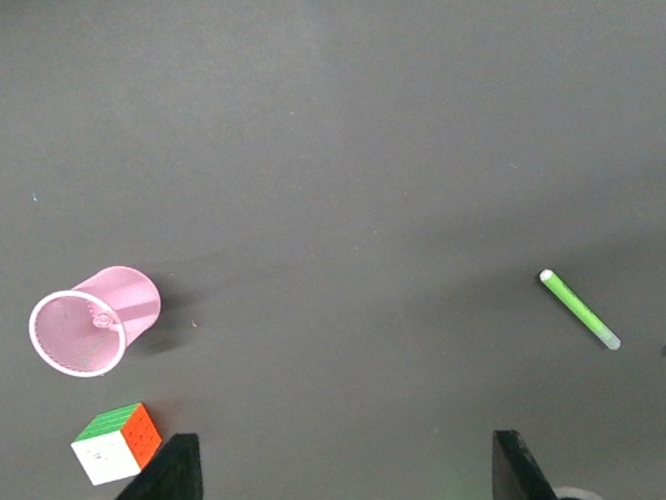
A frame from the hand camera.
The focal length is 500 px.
Where does the pink cup sit relative to the end effector, in its frame, along all three axes (cm)?
The pink cup is 24.6cm left, 0.7cm up and 34.6cm forward.
Ignoring left-right and up-down, how far ahead of the fingers along the tool axis is the pink marker (cm)?
29.5cm or so.
The pink marker right of the gripper?
No.
